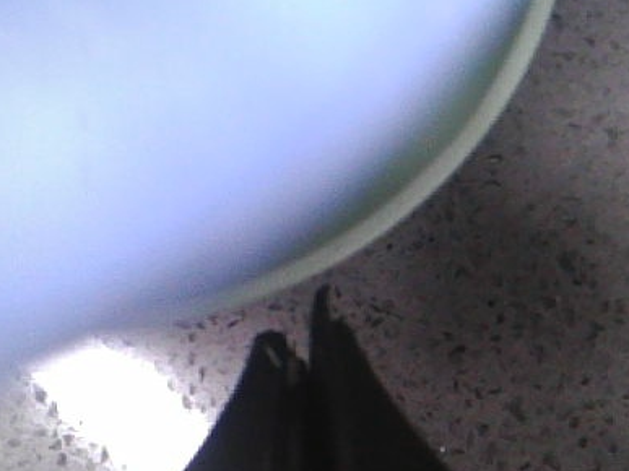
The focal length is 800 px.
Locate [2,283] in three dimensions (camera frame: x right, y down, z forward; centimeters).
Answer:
(-4.1, 0.6, 10.4)

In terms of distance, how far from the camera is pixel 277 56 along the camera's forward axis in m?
0.110

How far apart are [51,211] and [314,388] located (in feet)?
0.137

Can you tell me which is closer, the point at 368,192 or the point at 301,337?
the point at 368,192

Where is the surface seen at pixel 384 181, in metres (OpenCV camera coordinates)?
(0.010, -0.008, 0.114)

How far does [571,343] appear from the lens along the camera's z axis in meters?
0.159

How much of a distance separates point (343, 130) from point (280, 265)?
21 millimetres

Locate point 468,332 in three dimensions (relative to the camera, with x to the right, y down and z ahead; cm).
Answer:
(3.0, 1.9, 16.0)

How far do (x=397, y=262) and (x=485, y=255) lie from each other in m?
0.017

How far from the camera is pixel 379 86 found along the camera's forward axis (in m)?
0.109

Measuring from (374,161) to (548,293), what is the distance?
2.63 inches

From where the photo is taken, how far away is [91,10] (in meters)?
0.114

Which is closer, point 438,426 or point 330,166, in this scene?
point 330,166

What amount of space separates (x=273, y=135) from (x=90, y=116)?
0.025 m

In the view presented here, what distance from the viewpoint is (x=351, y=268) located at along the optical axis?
162 millimetres

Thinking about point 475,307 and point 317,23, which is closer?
point 317,23

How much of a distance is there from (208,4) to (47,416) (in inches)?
3.53

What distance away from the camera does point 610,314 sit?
160 millimetres

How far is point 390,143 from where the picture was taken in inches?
4.35

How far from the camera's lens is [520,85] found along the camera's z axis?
16.8 cm

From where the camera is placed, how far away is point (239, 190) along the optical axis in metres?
0.107
